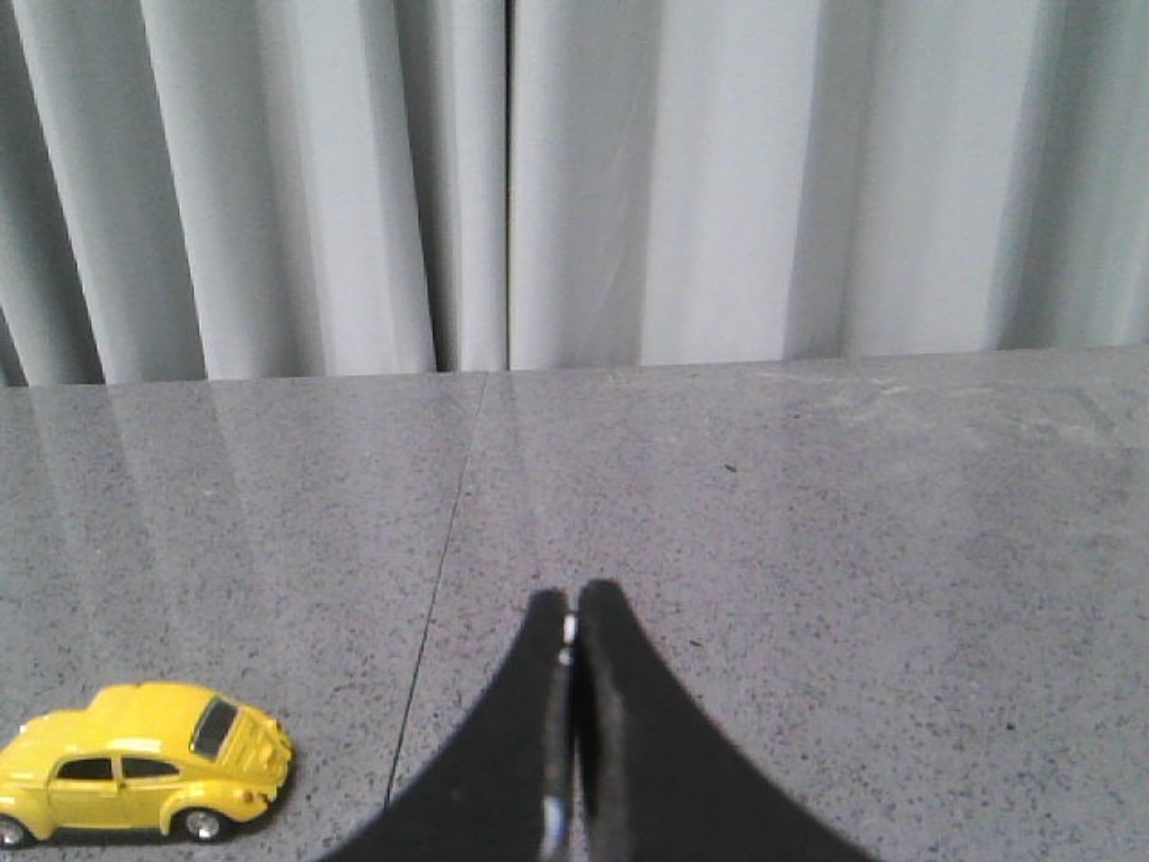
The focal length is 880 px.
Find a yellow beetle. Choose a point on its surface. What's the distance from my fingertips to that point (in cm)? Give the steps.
Where the fingertips would meet: at (592, 653), depth ≈ 11.7 cm
Yellow beetle: at (162, 755), depth ≈ 30.5 cm
Forward = object depth − fingertip depth = 30.5 − 11.7 = 18.8 cm
Right of the fingertips ≈ -14.2 cm
Down from the fingertips ≈ 8.6 cm
Straight-line distance = √(forward² + right² + down²) = √(18.8² + (-14.2)² + 8.6²) = 25.1 cm
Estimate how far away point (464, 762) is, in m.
0.074
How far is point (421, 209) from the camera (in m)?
0.698
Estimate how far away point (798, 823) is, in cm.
6.4
